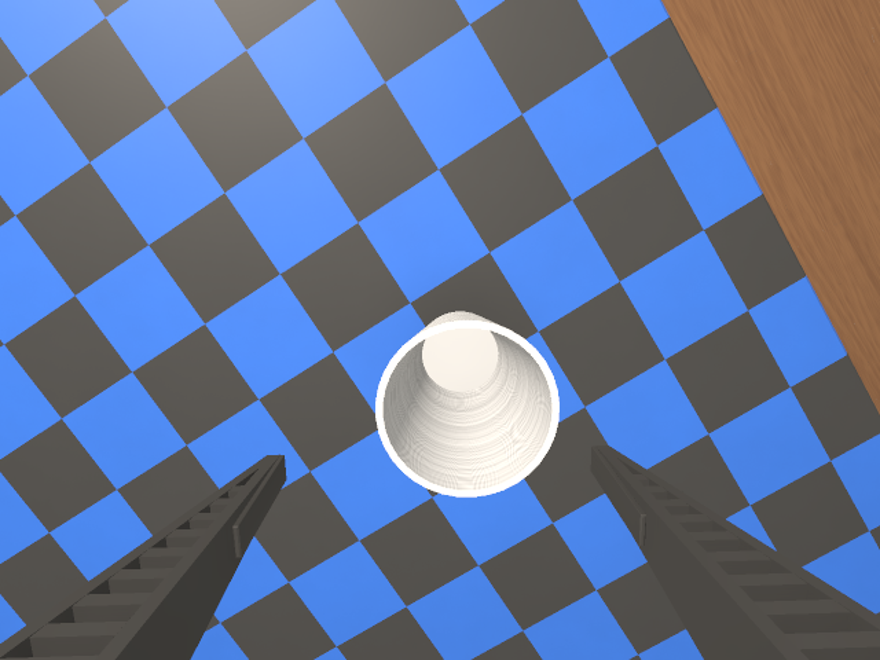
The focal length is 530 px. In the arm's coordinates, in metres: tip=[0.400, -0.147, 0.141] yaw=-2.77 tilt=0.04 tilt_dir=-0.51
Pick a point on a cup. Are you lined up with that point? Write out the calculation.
Cup: pixel (466, 407)
Going straight down, the gripper lands at: (442, 348)
Gap right in the image ≈ 0.013 m
Gap up in the image ≈ -0.030 m
Image right, in the arm's axes = (cos(yaw), sin(yaw)) = (cos(-2.77), sin(-2.77)) = (-0.932, -0.363)
Image up, in the arm's axes = (-sin(yaw), cos(yaw)) = (0.363, -0.932)
Move = gap right * image right + gap up * image up = 0.013 * (-0.932, -0.363) + (-0.030) * (0.363, -0.932) = (-0.023, 0.023) m
Goal = tip + move = (0.400, -0.147) + (-0.023, 0.023) = (0.377, -0.124) m
Length of the move = sqrt((-0.023)^2 + 0.023^2) = 0.033 m
Lined up (within 0.02 m)? 0.033 >= 0.02, so no
